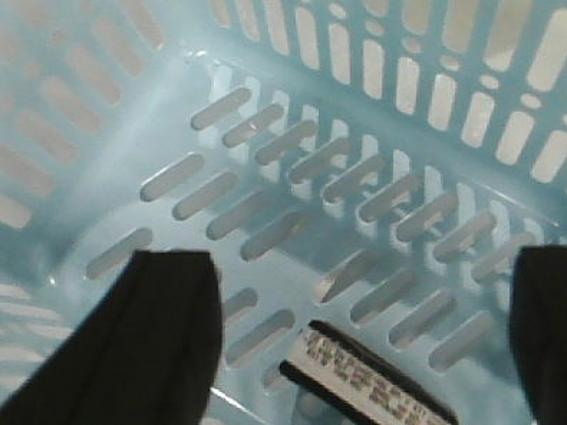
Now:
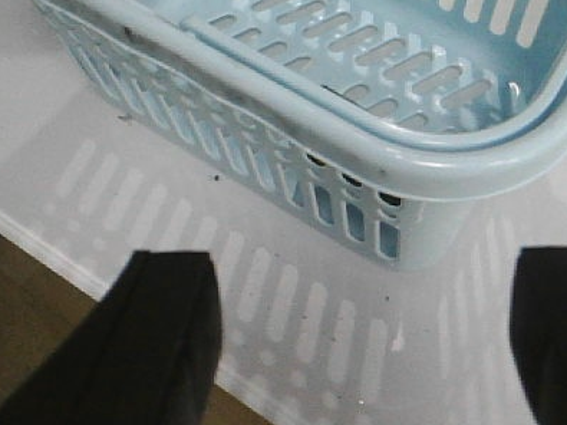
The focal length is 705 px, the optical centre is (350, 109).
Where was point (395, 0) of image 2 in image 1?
[404, 123]
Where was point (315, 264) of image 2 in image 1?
out of view
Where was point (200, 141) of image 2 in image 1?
hidden
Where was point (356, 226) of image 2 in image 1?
out of view
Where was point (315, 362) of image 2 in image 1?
out of view
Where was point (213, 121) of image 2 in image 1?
out of view
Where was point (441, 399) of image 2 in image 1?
out of view
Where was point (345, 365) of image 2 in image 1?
out of view
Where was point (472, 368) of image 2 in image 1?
out of view
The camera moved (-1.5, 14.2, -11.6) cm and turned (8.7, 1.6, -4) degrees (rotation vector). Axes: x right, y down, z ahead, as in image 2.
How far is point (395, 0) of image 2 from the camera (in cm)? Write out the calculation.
In image 1: (404, 123)
Lens distortion: small
Corrected for the turn = (404, 123) rotated by (-8.7, -1.6, 4) degrees = (380, 234)
Disparity in y = 234 - 0 = 234 px
Pixels from centre = 234 - 109 = 125 px
Depth = (focal length · move down - pixels from centre · move ahead) / disparity = (705 · 14.2 - 125 · (-11.6)) / 234 = (10011 - (-1450)) / 234 = 11461 / 234 = 49.0 cm
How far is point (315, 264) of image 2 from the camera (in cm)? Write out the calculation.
In image 1: out of view, so can't triangulate
Depth ≈ 40.2 cm
